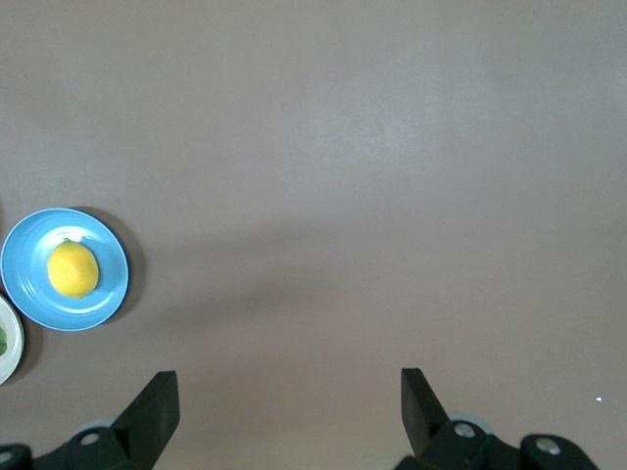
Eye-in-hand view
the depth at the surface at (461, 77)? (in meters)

It's about 0.564 m away.

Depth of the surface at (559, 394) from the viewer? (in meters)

The surface at (559, 394) sits about 0.645 m away.

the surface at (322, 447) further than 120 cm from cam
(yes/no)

No.

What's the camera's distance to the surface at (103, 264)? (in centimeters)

That's 60.2 cm.

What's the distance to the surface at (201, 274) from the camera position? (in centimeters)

About 61.4 cm from the camera.

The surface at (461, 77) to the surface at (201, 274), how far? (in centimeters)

Roughly 50.6 cm in a straight line.

